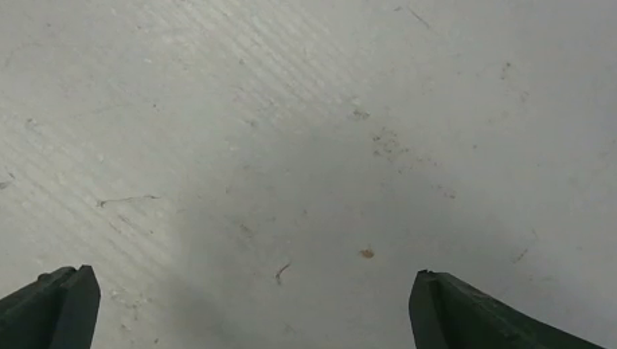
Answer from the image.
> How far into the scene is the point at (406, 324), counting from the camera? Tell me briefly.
198 millimeters or so.
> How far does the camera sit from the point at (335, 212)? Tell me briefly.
Depth: 195 millimeters.
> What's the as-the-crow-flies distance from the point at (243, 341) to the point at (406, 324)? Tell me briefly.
They're about 56 millimeters apart.
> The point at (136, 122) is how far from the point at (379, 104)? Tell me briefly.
They're about 80 millimeters apart.
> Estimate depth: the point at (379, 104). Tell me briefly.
Estimated at 193 millimeters.
